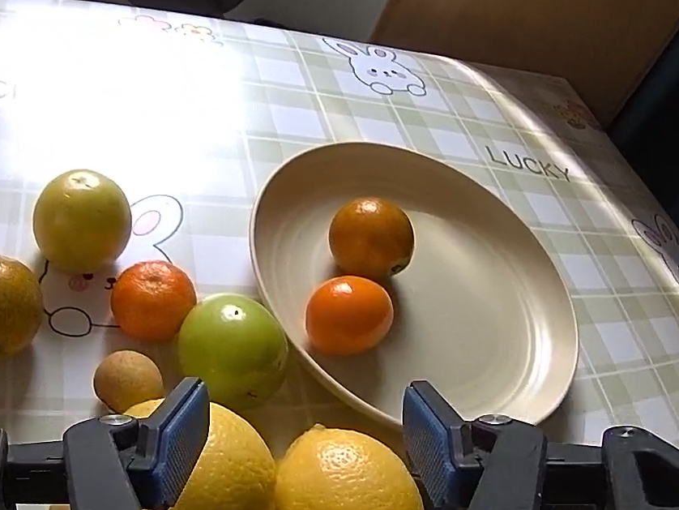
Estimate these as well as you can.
To move the beige plate located at <484, 325> toward the middle of the image, do I slide it left or right? -> left
Where should a robot be, right or left of the beige plate located at <484, 325>, to push it away from the side edge of the picture it's nearest? -> right
